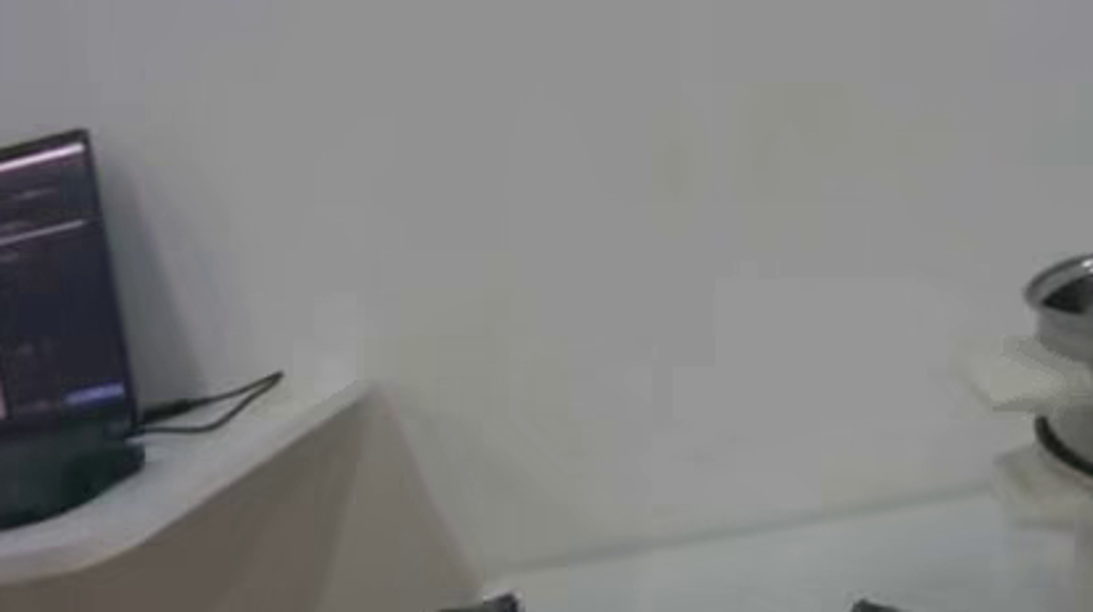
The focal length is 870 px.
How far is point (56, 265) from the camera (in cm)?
72.6
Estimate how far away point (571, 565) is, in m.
0.777
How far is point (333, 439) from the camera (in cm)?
78.5
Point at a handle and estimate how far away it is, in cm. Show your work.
Pixel: (1025, 378)
Opposite edges: (967, 375), (1091, 375)
Span in the image = 1091 - 967 = 124 px
Physical span ≈ 5.5 cm
Depth = focal length × physical span / span in the image = 870 × 5.5 / 124 = 38.6 cm
